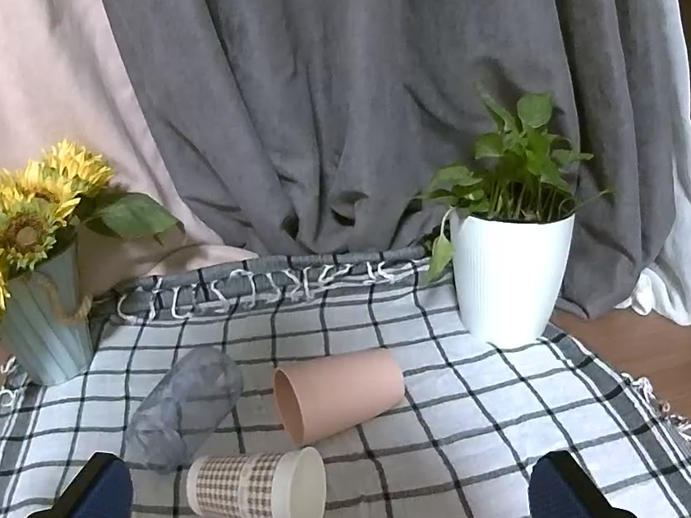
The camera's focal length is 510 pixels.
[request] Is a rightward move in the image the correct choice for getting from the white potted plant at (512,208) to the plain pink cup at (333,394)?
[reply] No.
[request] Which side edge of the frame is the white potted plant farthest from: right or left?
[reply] Left.
